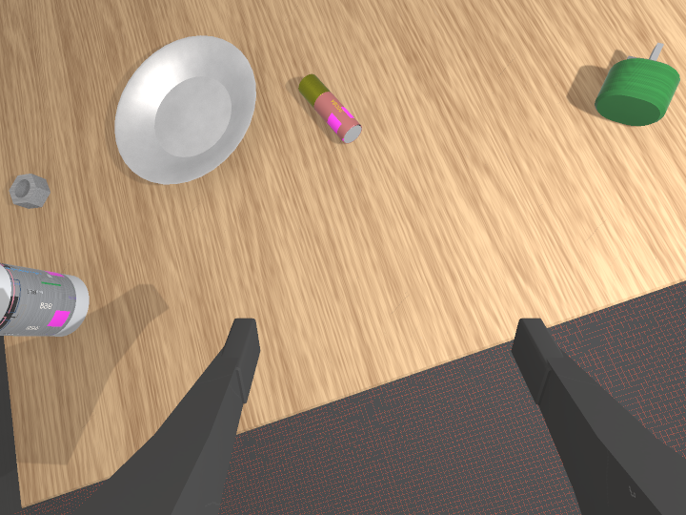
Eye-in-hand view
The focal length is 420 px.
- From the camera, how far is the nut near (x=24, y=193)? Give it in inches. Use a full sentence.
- The nut near (x=24, y=193) lies at roughly 17.9in from the camera.
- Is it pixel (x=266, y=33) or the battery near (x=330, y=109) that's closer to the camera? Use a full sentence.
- When pixel (x=266, y=33) and the battery near (x=330, y=109) are compared by distance to the camera, the closer is the battery near (x=330, y=109).
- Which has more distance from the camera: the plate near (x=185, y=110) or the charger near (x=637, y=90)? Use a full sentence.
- Between the charger near (x=637, y=90) and the plate near (x=185, y=110), the object deeper in the scene is the plate.
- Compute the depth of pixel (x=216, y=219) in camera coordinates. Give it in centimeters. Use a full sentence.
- The camera sees pixel (x=216, y=219) at a depth of 39.4cm.
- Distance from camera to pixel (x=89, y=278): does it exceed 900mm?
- No
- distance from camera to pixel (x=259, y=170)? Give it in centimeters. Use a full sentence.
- Along the camera's viewing axis, pixel (x=259, y=170) is 39.2cm out.
